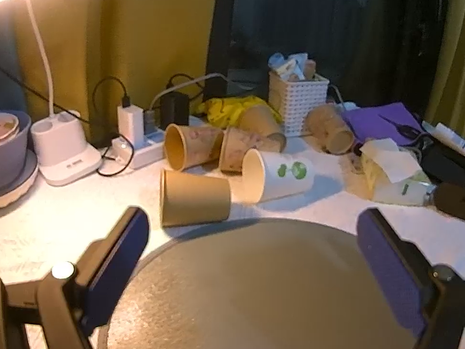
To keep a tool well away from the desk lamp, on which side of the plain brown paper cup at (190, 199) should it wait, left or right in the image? right
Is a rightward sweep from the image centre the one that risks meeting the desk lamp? no
